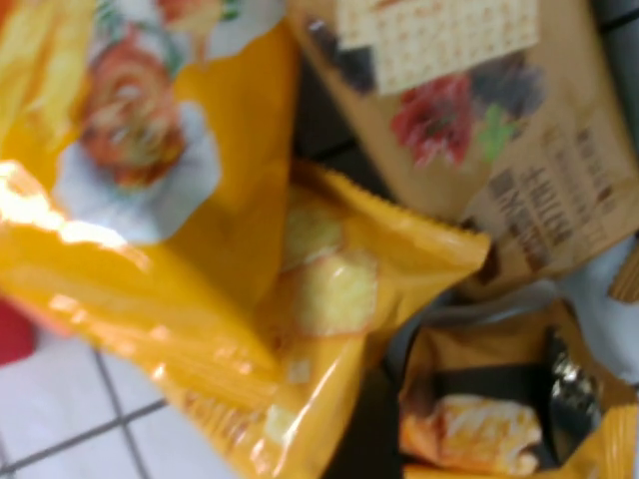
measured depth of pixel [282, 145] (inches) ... 5
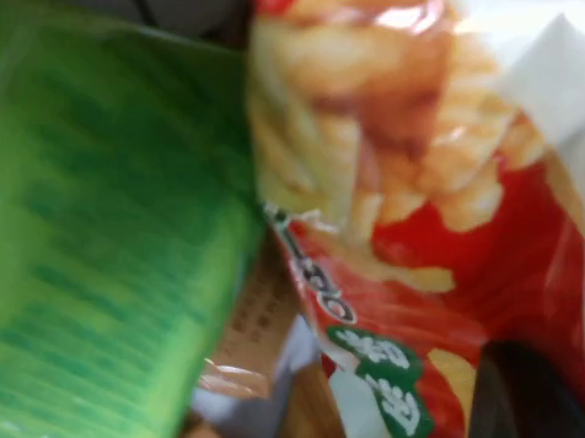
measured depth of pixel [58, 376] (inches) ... 5
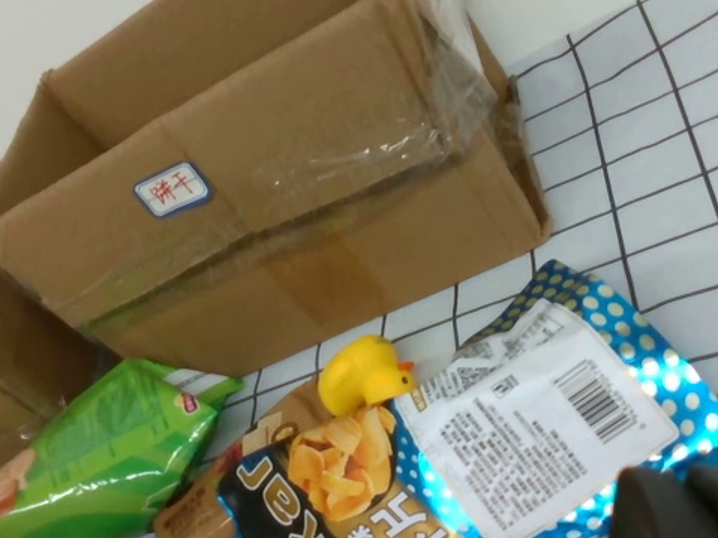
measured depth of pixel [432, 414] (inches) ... 16
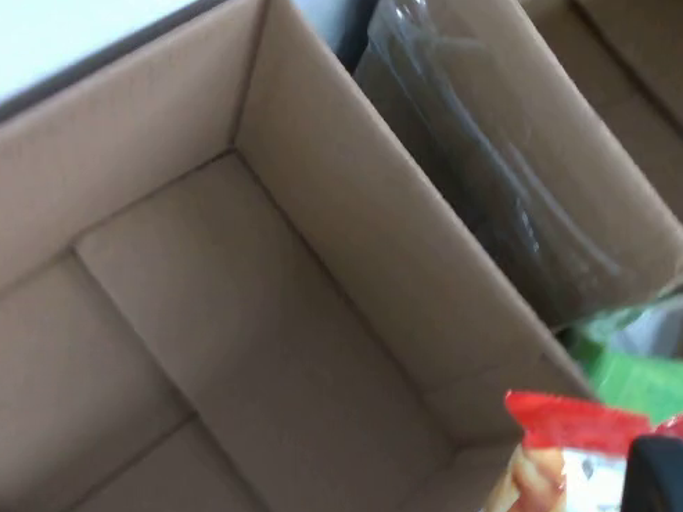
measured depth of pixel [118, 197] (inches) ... 16
